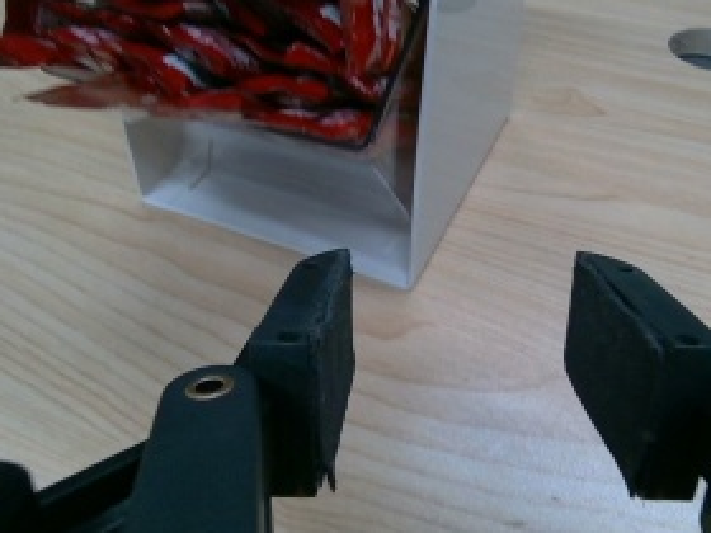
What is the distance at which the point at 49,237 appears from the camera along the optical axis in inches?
10.29

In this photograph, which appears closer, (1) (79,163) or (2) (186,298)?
(2) (186,298)

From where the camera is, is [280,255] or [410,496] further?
[280,255]

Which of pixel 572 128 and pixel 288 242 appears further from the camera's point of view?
pixel 572 128

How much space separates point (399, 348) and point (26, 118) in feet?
0.853

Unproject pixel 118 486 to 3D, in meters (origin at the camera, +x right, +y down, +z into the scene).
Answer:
(-0.029, 0.027, 0.070)

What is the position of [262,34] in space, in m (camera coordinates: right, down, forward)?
(-0.025, -0.064, 0.156)

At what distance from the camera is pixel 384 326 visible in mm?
206

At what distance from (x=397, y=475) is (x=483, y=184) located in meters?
0.139

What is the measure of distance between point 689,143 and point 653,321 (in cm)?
22.7

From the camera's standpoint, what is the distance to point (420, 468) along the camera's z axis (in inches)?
6.68

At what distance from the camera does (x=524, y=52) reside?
321 millimetres

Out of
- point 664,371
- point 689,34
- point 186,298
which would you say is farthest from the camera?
point 689,34

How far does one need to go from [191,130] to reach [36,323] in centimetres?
10.7

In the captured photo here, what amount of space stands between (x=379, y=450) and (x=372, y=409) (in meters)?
0.014

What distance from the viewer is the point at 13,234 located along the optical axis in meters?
0.265

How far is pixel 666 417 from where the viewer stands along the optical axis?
7.1 cm

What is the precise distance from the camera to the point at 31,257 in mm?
254

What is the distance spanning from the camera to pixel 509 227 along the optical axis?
0.231 meters

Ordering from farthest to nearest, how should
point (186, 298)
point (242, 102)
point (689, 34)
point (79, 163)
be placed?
point (689, 34)
point (79, 163)
point (186, 298)
point (242, 102)

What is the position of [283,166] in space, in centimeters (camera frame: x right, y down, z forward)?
(-3.3, -4.7, 26.4)

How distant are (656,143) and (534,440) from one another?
170mm

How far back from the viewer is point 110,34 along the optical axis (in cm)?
16.7
